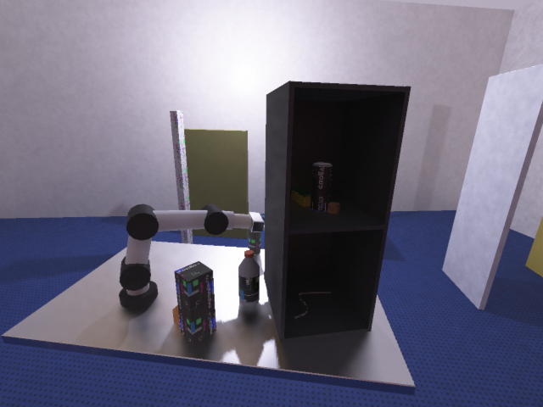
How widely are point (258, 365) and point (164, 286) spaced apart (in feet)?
1.554

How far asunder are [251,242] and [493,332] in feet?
5.297

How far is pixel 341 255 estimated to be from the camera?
91.1 cm

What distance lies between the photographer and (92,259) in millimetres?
2312

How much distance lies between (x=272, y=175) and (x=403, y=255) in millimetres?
2230

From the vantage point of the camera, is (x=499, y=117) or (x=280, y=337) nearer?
(x=280, y=337)

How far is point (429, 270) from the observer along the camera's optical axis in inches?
88.77

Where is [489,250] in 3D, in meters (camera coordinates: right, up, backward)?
(1.417, -0.305, -1.704)

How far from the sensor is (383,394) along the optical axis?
1213mm

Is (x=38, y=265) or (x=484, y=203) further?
(x=38, y=265)

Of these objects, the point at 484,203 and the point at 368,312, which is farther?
the point at 484,203

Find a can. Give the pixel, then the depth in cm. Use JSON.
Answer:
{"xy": [254, 242], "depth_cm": 114.5}

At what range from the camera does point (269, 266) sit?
2.796ft

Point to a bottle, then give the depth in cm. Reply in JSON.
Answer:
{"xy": [249, 280], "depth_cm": 82.0}

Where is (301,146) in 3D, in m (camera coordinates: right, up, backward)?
(0.099, 0.189, -0.866)

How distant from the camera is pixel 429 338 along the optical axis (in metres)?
1.534

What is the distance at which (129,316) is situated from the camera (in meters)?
0.795

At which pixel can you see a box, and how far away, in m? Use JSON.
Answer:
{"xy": [196, 301], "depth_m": 0.671}

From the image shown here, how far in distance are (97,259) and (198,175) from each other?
115.7cm

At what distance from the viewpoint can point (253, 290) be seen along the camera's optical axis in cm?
83.5
